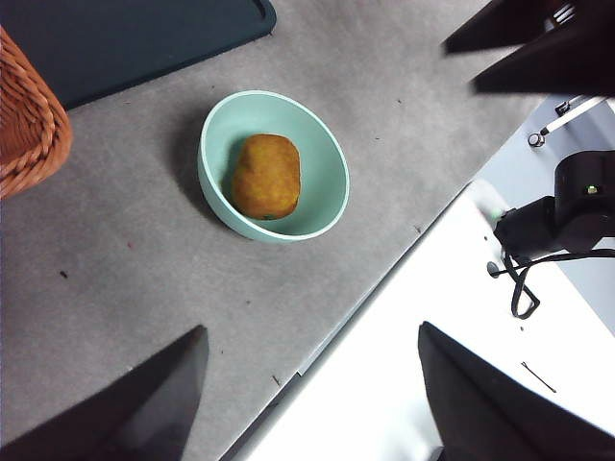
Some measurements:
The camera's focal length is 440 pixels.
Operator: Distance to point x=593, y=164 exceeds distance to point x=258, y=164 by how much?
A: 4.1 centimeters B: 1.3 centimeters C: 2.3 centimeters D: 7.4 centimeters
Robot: D
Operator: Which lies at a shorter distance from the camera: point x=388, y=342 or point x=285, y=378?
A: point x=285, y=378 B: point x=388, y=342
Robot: A
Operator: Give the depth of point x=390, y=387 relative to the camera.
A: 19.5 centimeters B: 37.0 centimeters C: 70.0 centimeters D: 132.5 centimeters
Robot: B
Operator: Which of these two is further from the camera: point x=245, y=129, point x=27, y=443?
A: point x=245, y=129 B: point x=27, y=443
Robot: A
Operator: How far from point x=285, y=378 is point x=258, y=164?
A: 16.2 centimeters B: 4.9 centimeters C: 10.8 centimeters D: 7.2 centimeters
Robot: A
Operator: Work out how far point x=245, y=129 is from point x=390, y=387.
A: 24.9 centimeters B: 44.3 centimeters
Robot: A
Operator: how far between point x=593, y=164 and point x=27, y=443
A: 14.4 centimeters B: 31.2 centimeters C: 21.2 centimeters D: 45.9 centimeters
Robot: D
